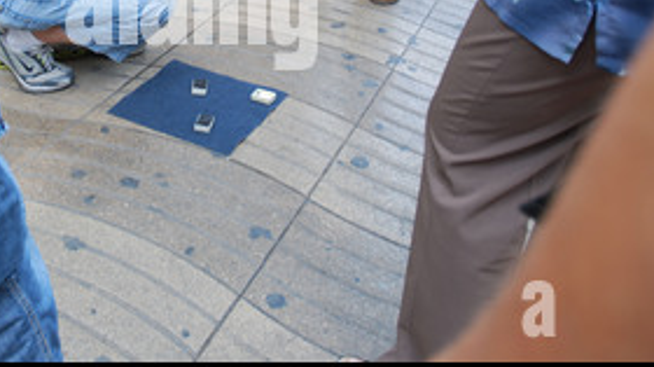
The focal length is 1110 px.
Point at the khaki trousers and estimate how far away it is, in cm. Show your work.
Pixel: (489, 169)
Opposite edges: (414, 356), (536, 47)
Apparent size = √((536 − 414)² + (356 − 47)²) = 332 px
Actual size ≈ 62.0 cm
Distance = focal length × actual size ÷ apparent size = 1110 × 62.0 ÷ 332 = 207.3 cm
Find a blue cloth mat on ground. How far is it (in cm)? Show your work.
Pixel: (185, 106)
Opposite edges: (122, 99), (269, 113)
Apparent size = √((269 − 122)² + (113 − 99)²) = 148 px
Actual size ≈ 41.8 cm
Distance = focal length × actual size ÷ apparent size = 1110 × 41.8 ÷ 148 = 313.5 cm
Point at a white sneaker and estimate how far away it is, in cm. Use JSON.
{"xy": [29, 64], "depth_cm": 320.2}
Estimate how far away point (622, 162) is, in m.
1.200
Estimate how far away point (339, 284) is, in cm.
254.3
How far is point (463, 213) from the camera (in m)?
2.081
